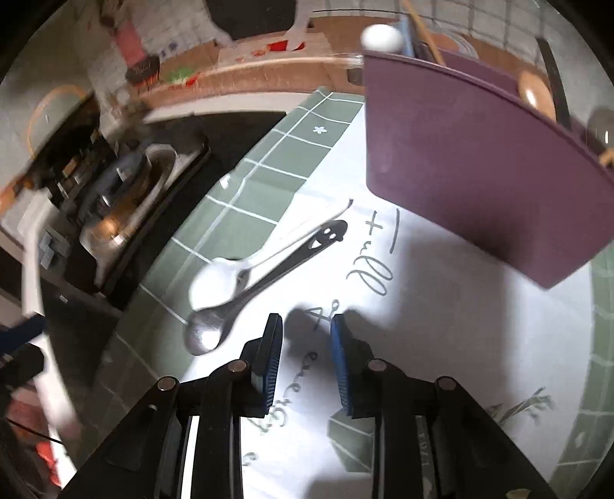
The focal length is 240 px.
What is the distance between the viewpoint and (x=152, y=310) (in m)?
0.15

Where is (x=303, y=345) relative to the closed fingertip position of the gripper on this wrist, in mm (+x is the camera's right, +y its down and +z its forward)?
(-3, 12, 0)

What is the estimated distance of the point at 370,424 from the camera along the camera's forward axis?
10.1 cm

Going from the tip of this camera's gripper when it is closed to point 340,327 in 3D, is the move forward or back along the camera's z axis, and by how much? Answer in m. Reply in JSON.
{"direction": "back", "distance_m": 0.023}

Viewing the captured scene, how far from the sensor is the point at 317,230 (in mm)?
161

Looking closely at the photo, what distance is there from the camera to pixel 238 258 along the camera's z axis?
161mm

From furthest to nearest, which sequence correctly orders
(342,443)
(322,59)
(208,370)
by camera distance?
1. (322,59)
2. (208,370)
3. (342,443)

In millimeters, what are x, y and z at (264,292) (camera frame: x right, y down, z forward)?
(-26, 20, 147)

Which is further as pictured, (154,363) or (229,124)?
(229,124)

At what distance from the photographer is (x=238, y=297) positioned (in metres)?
0.15

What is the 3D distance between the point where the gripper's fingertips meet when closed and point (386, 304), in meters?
0.05

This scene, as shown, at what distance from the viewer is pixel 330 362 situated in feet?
0.40

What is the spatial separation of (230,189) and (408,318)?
17.1 cm

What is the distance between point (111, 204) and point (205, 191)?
11.4cm

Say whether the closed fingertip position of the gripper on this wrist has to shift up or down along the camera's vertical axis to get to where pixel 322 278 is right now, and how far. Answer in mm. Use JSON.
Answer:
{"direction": "up", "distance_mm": 25}

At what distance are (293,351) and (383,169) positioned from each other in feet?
0.42

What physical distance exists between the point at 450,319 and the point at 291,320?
97mm

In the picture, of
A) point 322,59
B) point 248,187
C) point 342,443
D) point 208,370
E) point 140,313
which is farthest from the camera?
point 322,59

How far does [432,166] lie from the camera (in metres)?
0.11

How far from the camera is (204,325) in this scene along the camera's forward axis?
14.2cm

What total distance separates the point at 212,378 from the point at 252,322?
0.07 meters

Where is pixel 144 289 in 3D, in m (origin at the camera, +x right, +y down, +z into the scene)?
(-0.130, 0.023, 0.157)

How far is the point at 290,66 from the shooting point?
24.7 centimetres

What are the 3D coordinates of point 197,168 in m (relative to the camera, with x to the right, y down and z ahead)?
(-0.115, -0.098, 0.218)

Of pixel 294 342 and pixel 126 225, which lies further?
pixel 126 225

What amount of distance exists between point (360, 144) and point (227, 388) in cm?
21.5

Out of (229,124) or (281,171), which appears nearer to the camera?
(281,171)
